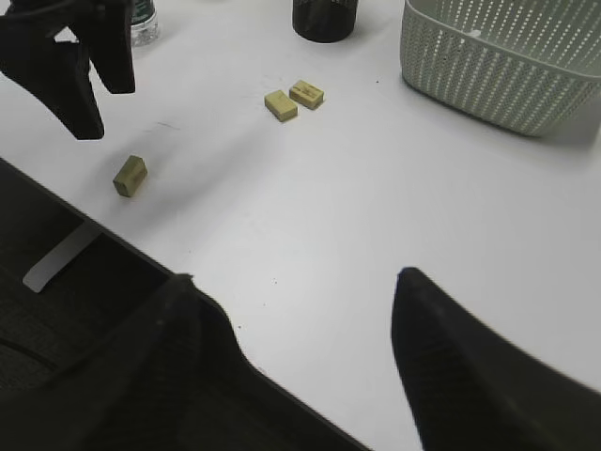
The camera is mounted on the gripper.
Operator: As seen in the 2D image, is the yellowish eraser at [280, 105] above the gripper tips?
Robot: Yes.
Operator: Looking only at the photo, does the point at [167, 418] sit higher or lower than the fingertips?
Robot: In the photo, the point at [167, 418] appears lower than the fingertips.
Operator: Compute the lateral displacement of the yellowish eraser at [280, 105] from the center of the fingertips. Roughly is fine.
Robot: 1 cm to the left or so.
